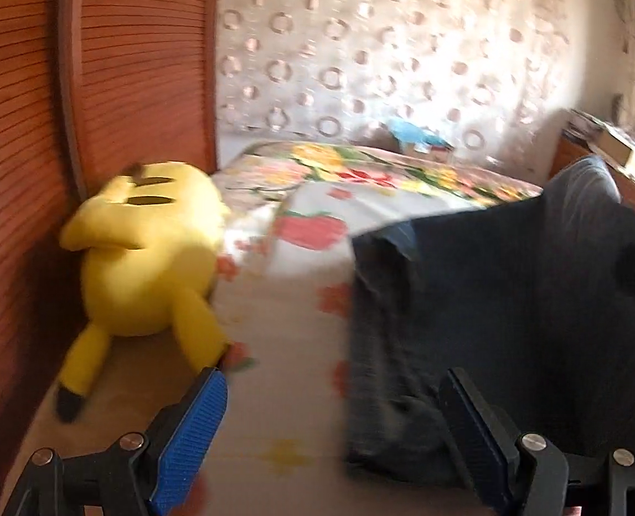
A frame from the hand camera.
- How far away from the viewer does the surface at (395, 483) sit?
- The camera is separated from the surface at (395, 483) by 152 mm.
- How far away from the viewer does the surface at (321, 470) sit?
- The camera is separated from the surface at (321, 470) by 159 mm.
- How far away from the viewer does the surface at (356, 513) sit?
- The camera is separated from the surface at (356, 513) by 138 mm.
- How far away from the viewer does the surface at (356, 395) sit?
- The camera is separated from the surface at (356, 395) by 191 mm.
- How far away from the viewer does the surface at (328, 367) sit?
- The camera is separated from the surface at (328, 367) by 218 mm.
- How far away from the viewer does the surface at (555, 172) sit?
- The camera is separated from the surface at (555, 172) by 1877 mm.
